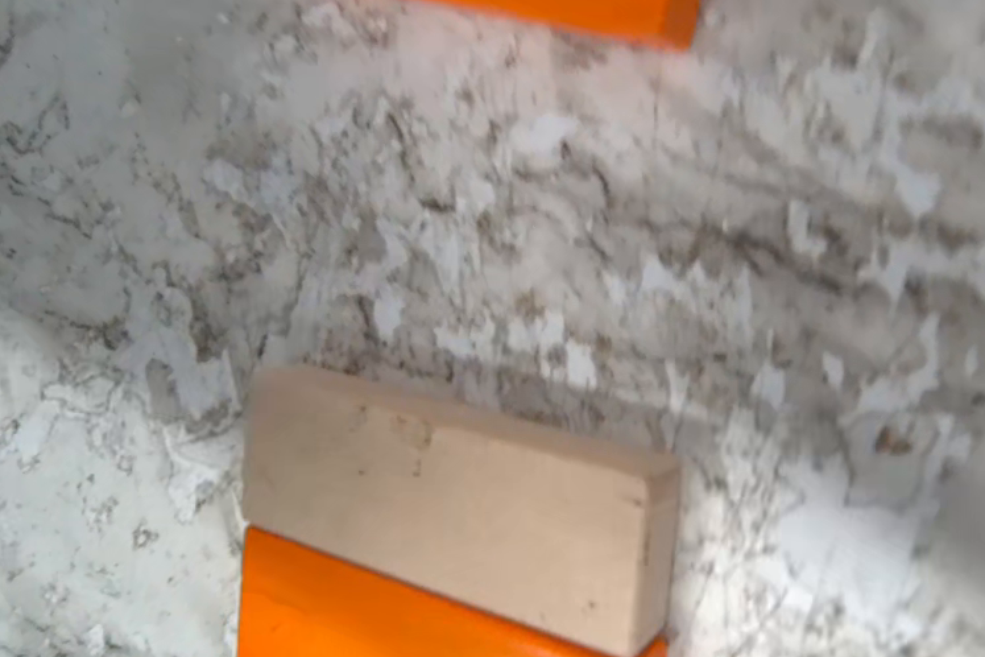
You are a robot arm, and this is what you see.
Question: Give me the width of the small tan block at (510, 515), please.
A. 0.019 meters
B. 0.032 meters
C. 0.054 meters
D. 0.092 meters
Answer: B

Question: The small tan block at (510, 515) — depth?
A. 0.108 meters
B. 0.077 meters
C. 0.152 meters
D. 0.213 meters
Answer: C

